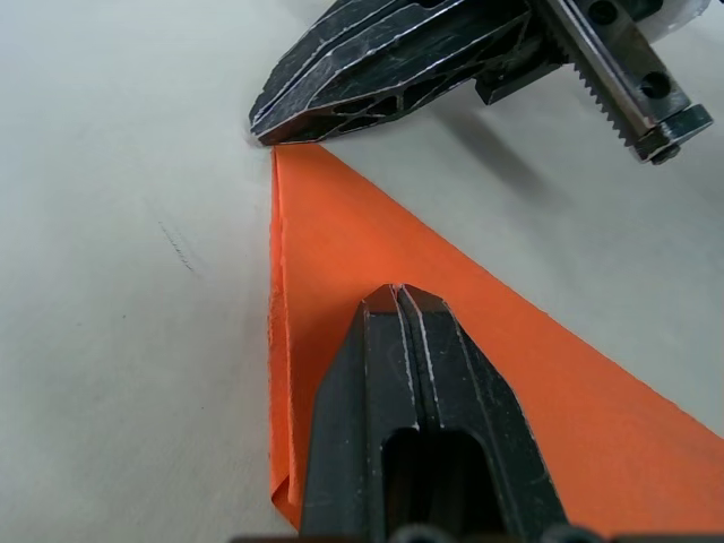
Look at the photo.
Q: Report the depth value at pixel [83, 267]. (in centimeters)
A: 9.5
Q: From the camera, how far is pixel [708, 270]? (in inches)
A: 5.1
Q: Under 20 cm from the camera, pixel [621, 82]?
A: Yes.
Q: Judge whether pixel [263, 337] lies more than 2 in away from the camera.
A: Yes.
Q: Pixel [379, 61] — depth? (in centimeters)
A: 10.9
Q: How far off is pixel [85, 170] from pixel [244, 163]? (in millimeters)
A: 38
